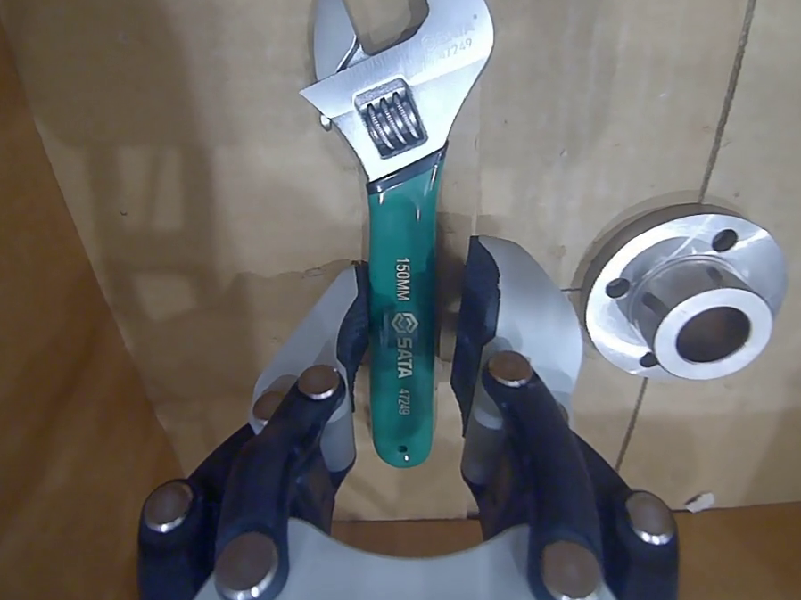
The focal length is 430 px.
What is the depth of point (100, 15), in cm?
9.1
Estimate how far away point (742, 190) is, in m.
0.108
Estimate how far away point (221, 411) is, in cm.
14.8
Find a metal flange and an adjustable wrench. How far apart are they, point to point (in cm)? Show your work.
Metal flange: at (686, 304), depth ≈ 10.2 cm
Adjustable wrench: at (401, 116), depth ≈ 9.8 cm
Gap across the image ≈ 8.2 cm
Depth gap = 10.2 - 9.8 = 0.4 cm
Distance = √(gap across the image² + depth gap²) = √(8.2² + 0.4²) = 8.2 cm
